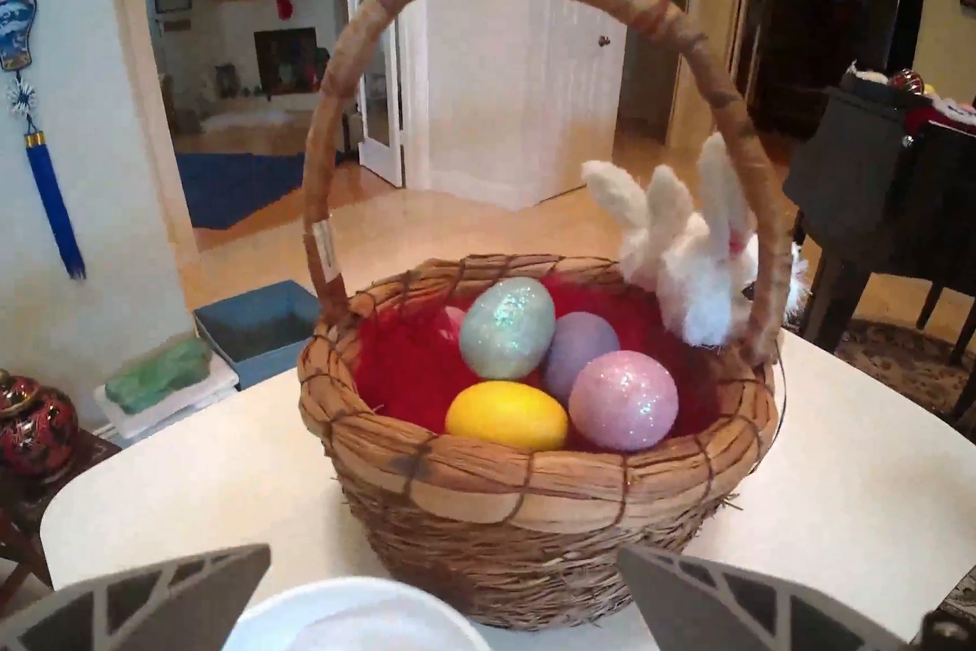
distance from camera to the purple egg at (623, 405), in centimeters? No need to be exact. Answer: About 20 centimeters
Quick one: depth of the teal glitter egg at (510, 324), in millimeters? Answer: About 236 millimeters
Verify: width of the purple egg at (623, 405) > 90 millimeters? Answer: No
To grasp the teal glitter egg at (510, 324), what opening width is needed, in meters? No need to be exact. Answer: About 0.04 meters
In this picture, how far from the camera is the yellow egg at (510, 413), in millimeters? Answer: About 227 millimeters
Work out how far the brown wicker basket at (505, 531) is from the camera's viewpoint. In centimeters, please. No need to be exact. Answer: About 21 centimeters
